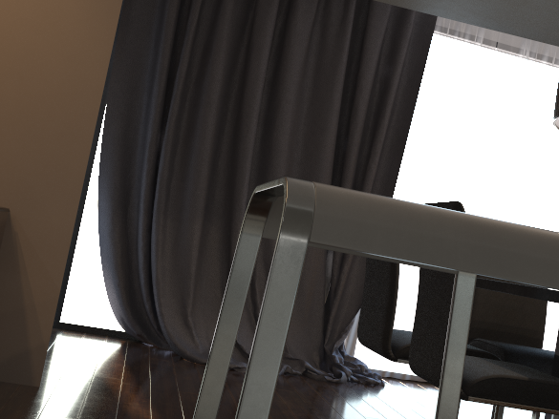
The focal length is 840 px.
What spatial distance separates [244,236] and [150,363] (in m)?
3.59

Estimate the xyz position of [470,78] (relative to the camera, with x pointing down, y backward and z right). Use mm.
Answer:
(-935, -5914, 1366)

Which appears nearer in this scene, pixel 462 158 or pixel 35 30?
pixel 35 30

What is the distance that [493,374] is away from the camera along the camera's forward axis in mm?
2454

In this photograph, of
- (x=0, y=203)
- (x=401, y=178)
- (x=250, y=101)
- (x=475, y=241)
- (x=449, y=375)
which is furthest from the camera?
(x=401, y=178)

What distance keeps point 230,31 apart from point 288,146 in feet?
2.66

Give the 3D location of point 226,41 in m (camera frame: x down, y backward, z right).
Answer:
(-1.05, -5.23, -0.33)

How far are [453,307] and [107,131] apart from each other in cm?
421

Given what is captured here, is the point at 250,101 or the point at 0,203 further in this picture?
the point at 250,101

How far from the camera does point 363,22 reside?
220 inches

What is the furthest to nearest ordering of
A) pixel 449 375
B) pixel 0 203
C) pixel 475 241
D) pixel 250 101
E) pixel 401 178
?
1. pixel 401 178
2. pixel 250 101
3. pixel 0 203
4. pixel 449 375
5. pixel 475 241

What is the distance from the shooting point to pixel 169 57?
5.18 m

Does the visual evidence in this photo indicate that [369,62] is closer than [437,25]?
Yes

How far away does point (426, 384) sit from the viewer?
584cm

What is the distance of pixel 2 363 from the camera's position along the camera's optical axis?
11.4 feet

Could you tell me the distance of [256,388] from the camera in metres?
0.80

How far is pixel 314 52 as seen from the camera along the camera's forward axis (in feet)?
18.0

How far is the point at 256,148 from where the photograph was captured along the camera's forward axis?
5386 mm

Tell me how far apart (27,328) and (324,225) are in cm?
290

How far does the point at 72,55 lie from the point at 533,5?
3.08 meters

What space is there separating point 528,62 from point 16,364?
4221 mm

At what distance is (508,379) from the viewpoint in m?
2.45

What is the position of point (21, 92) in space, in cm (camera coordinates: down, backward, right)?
(-49, -350, -106)
